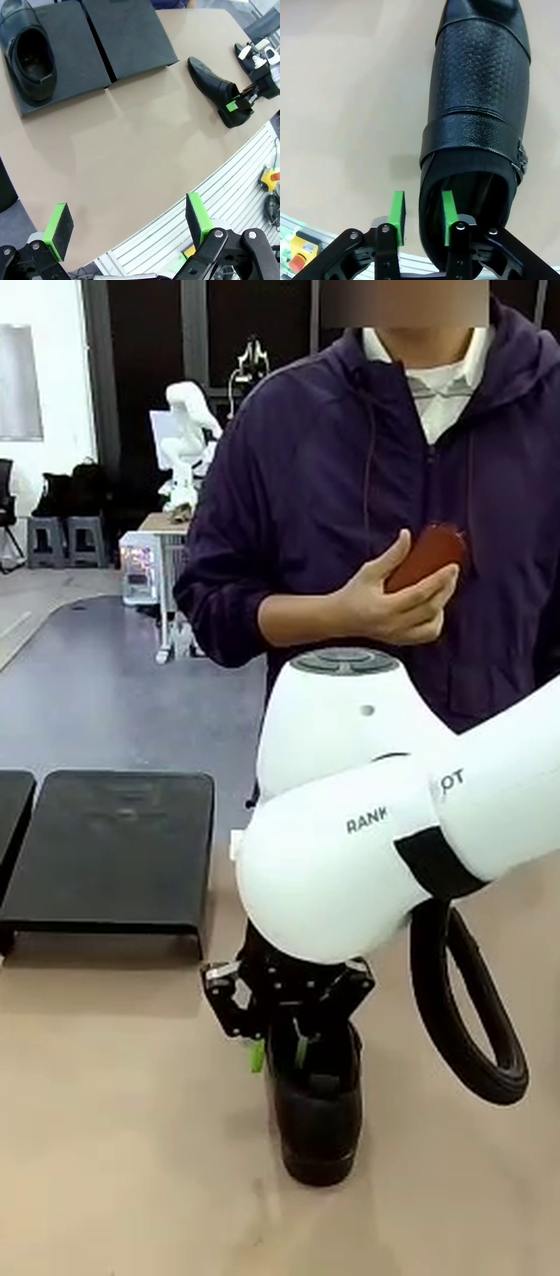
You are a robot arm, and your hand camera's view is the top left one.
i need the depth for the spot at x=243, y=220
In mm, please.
761 mm.

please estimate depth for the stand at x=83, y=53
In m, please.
0.447 m.

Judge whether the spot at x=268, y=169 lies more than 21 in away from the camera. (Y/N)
Y.

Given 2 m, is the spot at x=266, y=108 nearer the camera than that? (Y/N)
Y.

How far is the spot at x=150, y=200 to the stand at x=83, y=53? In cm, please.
38.3 cm.

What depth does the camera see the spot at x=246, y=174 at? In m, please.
0.829 m.

